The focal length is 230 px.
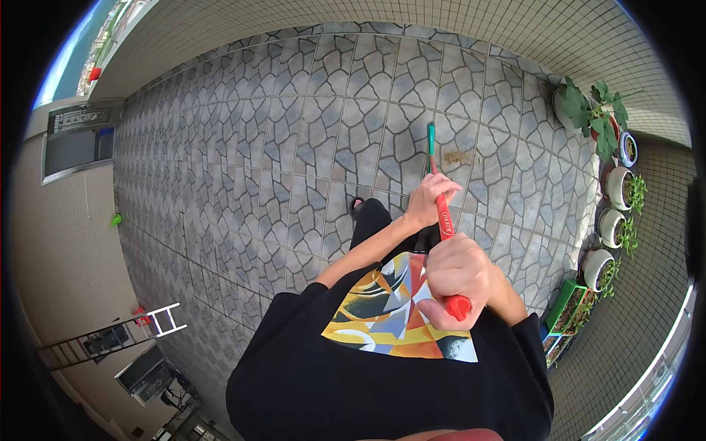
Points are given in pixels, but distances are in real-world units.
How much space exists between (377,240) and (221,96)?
2.003 meters

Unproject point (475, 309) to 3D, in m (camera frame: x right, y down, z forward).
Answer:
(0.116, 0.075, 0.193)

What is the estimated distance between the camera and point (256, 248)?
182.7 cm

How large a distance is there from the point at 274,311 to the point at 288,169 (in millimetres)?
1390

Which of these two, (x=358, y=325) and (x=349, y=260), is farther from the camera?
(x=349, y=260)

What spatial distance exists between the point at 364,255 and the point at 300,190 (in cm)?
125.6

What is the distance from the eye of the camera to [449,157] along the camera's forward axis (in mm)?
1284

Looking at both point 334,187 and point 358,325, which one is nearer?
point 358,325

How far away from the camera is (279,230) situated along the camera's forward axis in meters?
1.727

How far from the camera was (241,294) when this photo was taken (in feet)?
6.766

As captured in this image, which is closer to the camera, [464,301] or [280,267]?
[464,301]

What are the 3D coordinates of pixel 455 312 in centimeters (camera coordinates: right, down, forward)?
(8.5, 6.9, 17.7)

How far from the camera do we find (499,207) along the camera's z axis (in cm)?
127.8

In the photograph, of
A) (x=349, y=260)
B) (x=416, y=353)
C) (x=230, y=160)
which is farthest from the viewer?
(x=230, y=160)

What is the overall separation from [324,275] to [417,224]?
0.711 feet

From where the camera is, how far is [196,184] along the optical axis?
5.819 ft

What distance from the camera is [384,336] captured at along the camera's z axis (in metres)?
0.262

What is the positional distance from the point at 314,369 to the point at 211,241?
7.395 feet

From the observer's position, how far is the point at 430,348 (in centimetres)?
23.5

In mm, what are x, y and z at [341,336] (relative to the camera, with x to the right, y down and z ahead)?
(-21, 124, 252)

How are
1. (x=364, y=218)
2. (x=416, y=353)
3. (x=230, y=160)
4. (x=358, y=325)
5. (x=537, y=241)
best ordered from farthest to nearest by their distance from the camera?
(x=230, y=160) > (x=537, y=241) > (x=364, y=218) > (x=358, y=325) > (x=416, y=353)

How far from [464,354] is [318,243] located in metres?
1.528

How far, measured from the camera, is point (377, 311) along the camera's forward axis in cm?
33.1
